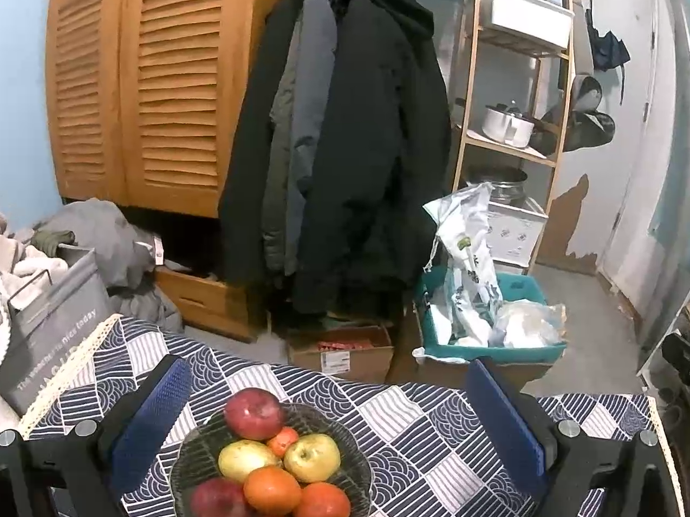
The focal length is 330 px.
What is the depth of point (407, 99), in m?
0.604
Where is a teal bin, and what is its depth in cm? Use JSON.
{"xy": [486, 324], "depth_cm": 68.4}
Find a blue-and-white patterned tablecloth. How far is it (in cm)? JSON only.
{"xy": [443, 486], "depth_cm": 34.8}
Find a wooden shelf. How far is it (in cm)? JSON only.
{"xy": [525, 44], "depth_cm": 65.9}
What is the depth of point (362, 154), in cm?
59.3
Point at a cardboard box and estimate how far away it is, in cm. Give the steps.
Pixel: (340, 353)
Edges: (288, 354), (392, 354)
Apparent size = 392 − 288 = 104 px
Actual size ≈ 27.9 cm
Depth = focal length × actual size ÷ apparent size = 330 × 27.9 ÷ 104 = 88.5 cm
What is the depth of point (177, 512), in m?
0.279
